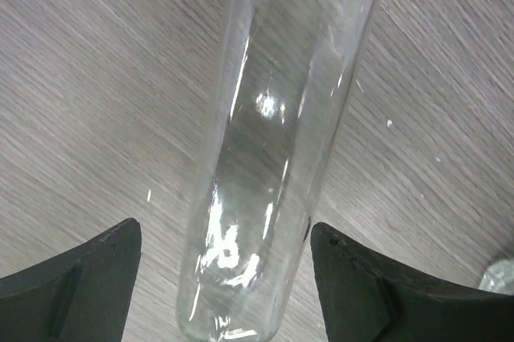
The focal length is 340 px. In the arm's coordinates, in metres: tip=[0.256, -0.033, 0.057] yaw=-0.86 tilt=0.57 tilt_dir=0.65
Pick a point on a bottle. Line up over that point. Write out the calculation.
Bottle: at (291, 39)
Going straight down, the gripper lands at: (222, 198)
Gap right in the picture ≈ 0.033 m
Gap up in the picture ≈ 0.081 m
Picture right, in the arm's axes = (cos(yaw), sin(yaw)) = (cos(-0.86), sin(-0.86)) = (0.652, -0.758)
Picture up, in the arm's axes = (-sin(yaw), cos(yaw)) = (0.758, 0.652)
Move = gap right × picture right + gap up × picture up = 0.033 × (0.652, -0.758) + 0.081 × (0.758, 0.652) = (0.083, 0.028) m
Target = tip + move = (0.256, -0.033) + (0.083, 0.028) = (0.339, -0.005) m
Length of the move = √(0.083² + 0.028²) = 0.088 m
Lined up already (within 0.02 m)? 0.088 ≥ 0.02, so no
